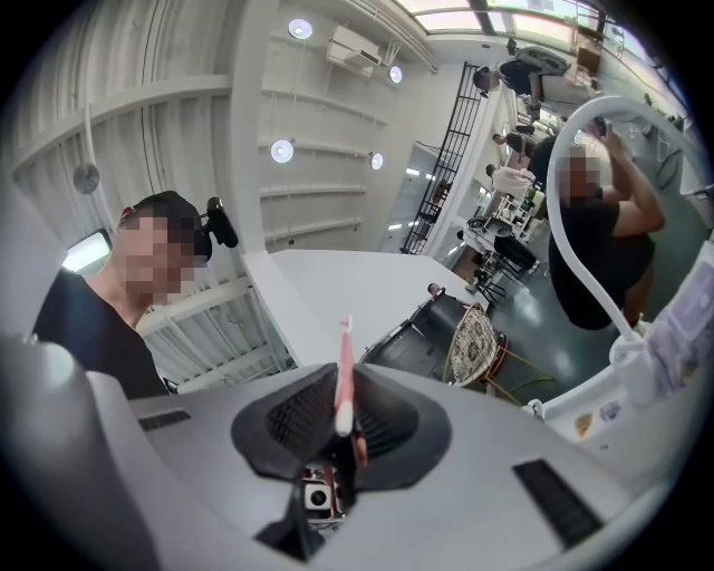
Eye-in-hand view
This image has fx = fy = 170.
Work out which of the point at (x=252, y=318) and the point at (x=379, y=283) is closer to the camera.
The point at (x=252, y=318)
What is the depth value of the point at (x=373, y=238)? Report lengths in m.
About 7.48 m
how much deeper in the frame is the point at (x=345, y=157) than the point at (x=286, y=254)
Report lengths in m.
About 2.06 m
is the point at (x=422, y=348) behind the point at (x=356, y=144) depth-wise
No
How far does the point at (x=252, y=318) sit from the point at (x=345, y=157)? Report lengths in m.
About 5.82 m
